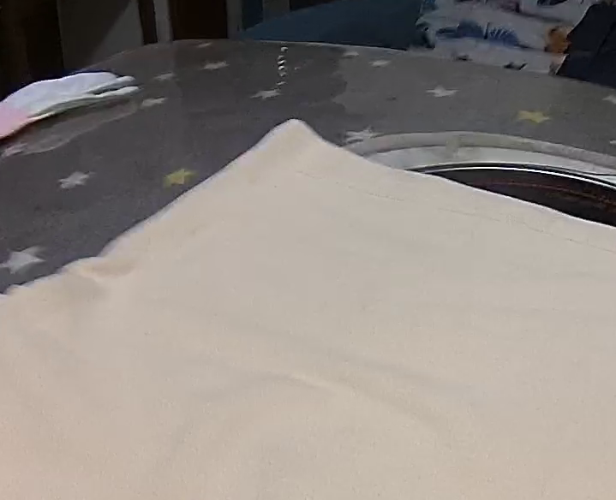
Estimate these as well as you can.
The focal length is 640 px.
Query: which one closer to camera, point 59,74 or point 379,233?
Result: point 379,233
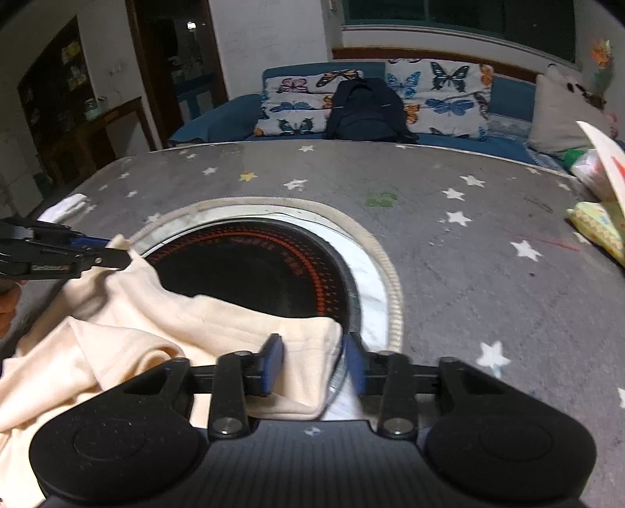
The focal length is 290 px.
Query: which one closer to camera, point 267,78 or point 383,346?
Result: point 383,346
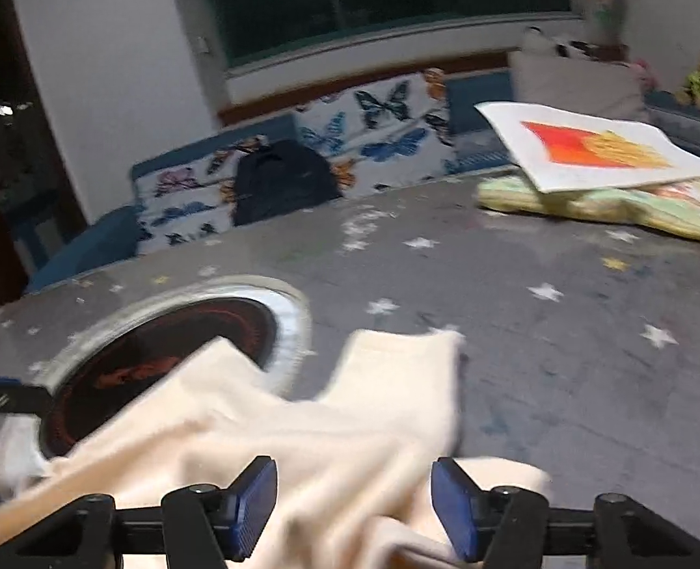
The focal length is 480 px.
Query: which one closer to camera, point 403,170 or point 130,160?
Result: point 403,170
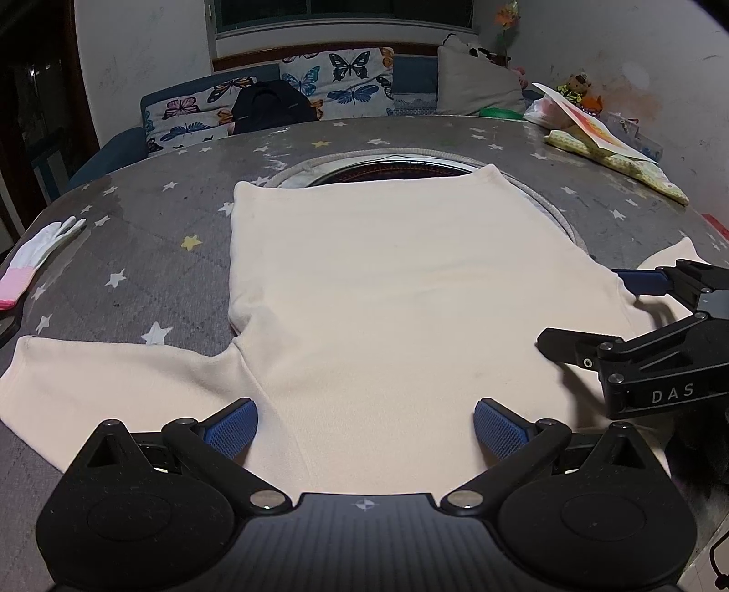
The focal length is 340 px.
Query: which one closer to camera, point 251,44 or point 491,464?
Result: point 491,464
